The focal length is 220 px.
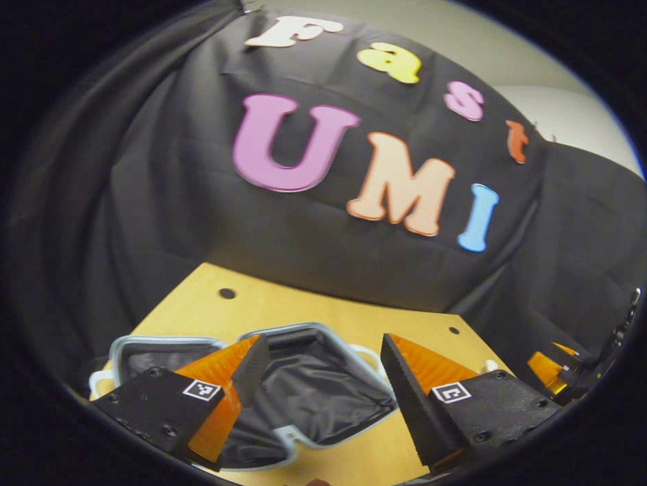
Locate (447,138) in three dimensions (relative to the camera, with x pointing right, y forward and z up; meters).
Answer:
(0.410, 0.565, 0.399)

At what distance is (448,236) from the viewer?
676 millimetres

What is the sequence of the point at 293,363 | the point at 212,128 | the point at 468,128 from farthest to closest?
1. the point at 468,128
2. the point at 212,128
3. the point at 293,363

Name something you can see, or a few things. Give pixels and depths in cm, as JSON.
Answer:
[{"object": "open suitcase", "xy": [309, 386], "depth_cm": 32.9}]

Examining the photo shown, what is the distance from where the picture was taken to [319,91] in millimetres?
474

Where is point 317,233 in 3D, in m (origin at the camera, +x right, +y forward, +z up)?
(-0.017, 0.635, 0.032)

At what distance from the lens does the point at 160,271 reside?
0.643 m

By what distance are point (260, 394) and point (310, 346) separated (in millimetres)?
181

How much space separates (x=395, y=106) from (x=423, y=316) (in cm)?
85.7

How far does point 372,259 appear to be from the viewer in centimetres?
68.0

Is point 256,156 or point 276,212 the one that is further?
point 276,212

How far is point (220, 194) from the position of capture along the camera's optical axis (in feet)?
1.863

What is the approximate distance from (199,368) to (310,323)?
39.1cm

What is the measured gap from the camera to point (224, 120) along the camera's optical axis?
477 millimetres

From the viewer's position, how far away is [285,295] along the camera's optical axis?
0.654 m

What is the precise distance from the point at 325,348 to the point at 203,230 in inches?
20.68

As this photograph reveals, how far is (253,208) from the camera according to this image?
59.3 centimetres

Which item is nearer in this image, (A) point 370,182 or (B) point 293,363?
(B) point 293,363
